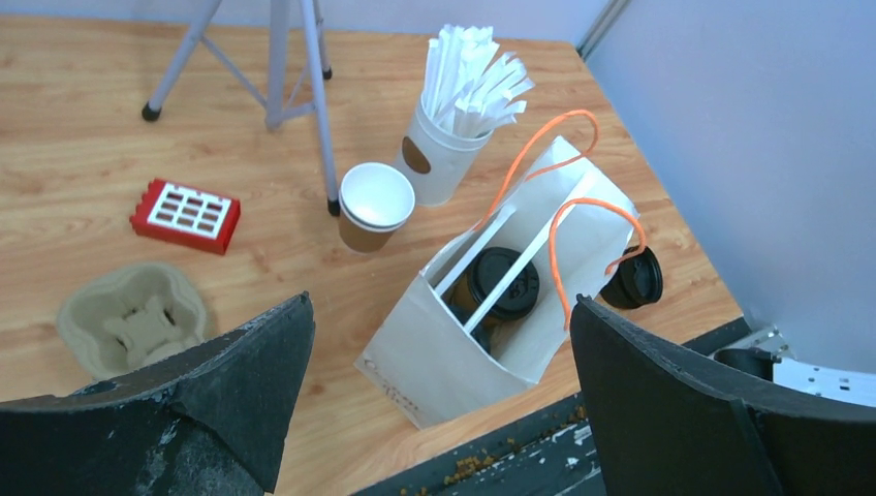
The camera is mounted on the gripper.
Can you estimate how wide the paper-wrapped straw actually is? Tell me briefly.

13 cm

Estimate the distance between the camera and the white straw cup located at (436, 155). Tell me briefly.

58 cm, roughly.

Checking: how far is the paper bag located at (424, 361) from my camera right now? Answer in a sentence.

The camera is 39 cm from the paper bag located at (424, 361).

